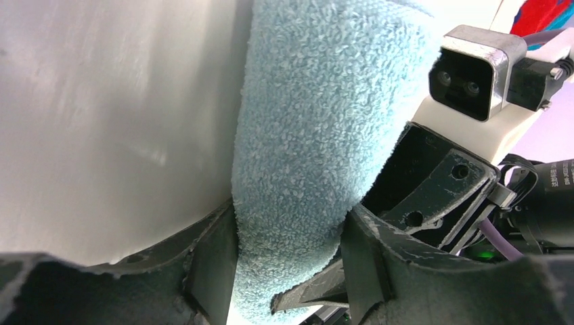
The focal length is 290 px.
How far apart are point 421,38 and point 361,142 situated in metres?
0.037

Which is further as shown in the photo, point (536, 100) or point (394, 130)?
point (536, 100)

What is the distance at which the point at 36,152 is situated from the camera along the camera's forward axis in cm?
7.4

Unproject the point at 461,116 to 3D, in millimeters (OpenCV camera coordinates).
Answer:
(100, -27, 171)

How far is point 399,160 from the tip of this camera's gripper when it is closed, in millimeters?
79

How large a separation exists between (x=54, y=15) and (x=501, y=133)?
0.630ft

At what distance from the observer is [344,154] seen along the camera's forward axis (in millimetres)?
104

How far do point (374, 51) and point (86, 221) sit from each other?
0.101 m

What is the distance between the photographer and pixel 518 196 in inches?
7.59

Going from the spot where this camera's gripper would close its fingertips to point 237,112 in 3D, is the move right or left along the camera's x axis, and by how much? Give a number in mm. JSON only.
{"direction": "left", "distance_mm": 21}

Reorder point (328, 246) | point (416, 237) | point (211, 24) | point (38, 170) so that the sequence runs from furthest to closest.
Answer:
1. point (416, 237)
2. point (328, 246)
3. point (211, 24)
4. point (38, 170)

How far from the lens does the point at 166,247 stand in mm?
82

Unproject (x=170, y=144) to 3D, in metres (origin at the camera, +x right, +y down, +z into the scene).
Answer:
(-0.043, -0.007, 0.104)

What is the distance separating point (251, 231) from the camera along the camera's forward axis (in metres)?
0.124

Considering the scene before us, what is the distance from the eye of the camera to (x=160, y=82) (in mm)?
91

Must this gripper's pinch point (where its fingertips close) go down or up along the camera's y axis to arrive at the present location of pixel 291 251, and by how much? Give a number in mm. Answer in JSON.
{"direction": "down", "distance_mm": 20}

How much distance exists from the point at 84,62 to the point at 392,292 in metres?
0.094

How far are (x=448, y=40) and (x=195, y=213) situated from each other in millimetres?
158

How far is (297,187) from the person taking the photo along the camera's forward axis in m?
0.109

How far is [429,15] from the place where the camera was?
0.086m

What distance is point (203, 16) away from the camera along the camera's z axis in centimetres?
9.3

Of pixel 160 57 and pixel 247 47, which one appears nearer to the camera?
pixel 160 57

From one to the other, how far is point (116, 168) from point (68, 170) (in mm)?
13

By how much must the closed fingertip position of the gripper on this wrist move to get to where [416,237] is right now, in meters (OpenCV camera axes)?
(0.067, 0.020, 0.003)

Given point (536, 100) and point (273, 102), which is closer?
point (273, 102)

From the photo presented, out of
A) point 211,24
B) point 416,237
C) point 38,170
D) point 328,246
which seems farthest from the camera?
point 416,237

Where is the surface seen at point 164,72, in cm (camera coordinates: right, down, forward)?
(-4.0, -2.8, 9.1)
